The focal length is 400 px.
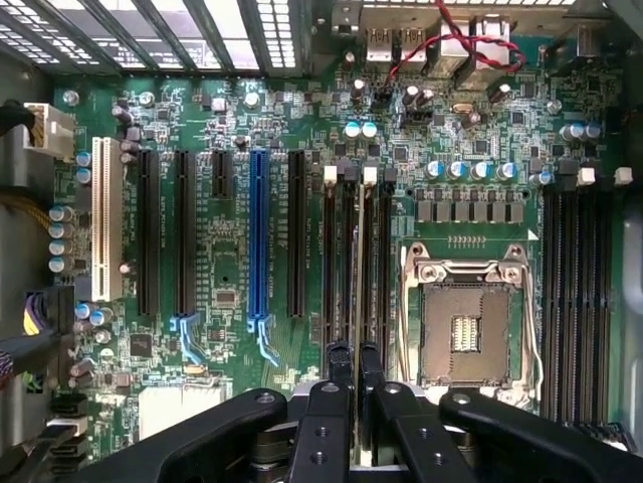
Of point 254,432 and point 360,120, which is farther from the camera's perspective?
point 360,120

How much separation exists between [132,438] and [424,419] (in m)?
0.196

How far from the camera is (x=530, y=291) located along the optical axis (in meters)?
0.221

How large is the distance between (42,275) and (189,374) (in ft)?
0.316

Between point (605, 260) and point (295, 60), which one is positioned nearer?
point (295, 60)

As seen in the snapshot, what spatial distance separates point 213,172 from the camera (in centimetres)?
21.0

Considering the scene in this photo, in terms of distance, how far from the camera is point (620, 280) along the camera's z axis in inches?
8.82

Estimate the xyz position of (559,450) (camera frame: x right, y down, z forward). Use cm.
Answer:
(4.9, 4.2, 8.0)

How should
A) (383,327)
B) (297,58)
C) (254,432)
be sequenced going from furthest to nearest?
1. (383,327)
2. (297,58)
3. (254,432)

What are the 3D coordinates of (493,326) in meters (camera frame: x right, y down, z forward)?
(0.097, 0.045, 0.221)

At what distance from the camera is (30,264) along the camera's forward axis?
20.6 centimetres

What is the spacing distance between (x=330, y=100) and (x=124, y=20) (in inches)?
4.13

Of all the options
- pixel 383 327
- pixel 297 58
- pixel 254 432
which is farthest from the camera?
pixel 383 327

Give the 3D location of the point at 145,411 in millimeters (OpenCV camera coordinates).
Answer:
(-93, 88, 209)

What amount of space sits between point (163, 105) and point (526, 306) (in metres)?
0.233

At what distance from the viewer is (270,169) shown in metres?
0.220

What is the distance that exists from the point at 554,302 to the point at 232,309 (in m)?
0.179

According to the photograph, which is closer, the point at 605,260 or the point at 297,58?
the point at 297,58

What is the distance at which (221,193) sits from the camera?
20.9 cm

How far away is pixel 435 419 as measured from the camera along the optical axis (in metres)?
0.092

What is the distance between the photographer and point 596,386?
0.729 feet

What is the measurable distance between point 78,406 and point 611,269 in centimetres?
30.4

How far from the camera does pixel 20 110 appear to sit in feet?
0.556
